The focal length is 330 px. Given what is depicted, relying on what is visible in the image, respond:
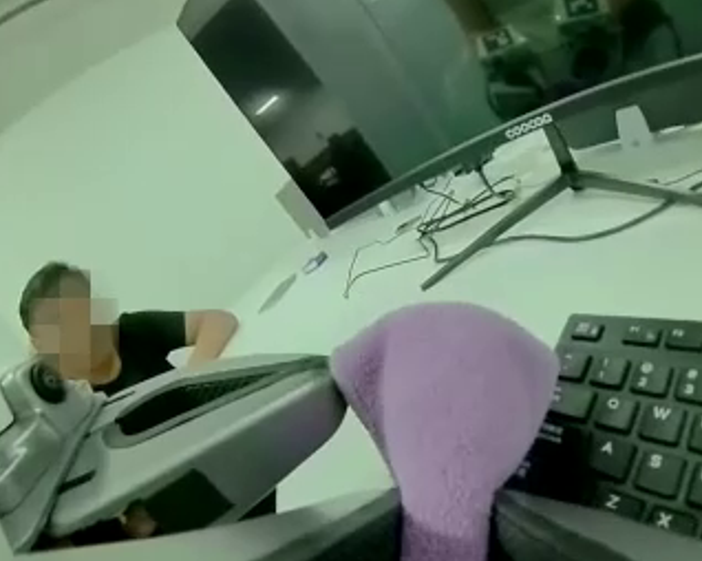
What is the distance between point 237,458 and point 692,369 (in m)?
0.169

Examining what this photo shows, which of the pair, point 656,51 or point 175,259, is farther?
point 175,259

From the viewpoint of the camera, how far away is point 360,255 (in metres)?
0.740

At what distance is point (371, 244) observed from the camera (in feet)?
2.476

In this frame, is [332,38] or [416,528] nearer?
[416,528]

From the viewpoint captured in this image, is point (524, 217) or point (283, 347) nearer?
point (524, 217)

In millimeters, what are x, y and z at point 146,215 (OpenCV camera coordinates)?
(-1384, -454, 2223)

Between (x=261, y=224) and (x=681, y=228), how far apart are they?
248.7cm

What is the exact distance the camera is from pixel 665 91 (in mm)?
273

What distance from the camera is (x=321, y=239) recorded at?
131.6 cm

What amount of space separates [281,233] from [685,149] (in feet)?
8.007

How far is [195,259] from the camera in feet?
7.626

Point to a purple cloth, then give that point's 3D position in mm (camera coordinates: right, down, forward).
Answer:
[444, 425], at (27, 44, 92)

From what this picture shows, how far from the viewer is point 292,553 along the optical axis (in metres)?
0.055

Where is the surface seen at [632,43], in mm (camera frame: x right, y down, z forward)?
(195, -193, 171)

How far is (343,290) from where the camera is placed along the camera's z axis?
607 millimetres

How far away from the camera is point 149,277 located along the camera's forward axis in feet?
7.297

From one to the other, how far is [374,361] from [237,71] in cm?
43.6
